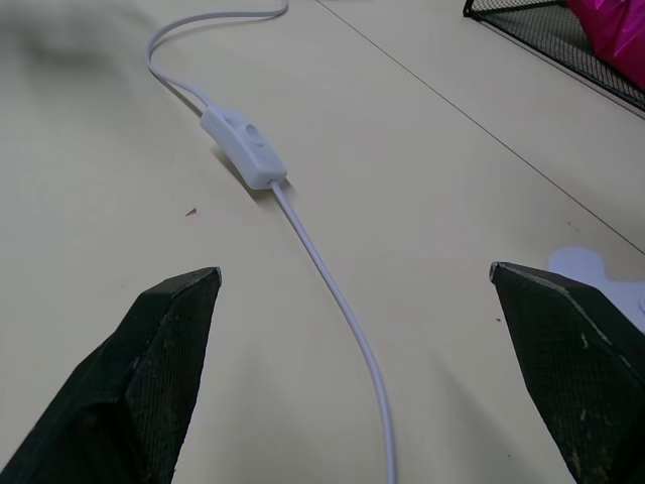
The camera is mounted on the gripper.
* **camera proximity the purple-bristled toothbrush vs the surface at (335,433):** Not in view.
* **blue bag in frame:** False.
